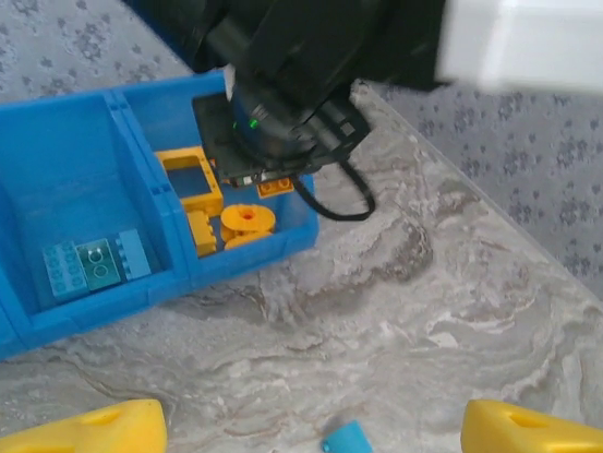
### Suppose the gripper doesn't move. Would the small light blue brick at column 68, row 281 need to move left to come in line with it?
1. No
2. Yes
1

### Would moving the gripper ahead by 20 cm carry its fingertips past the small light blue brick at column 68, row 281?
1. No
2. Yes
1

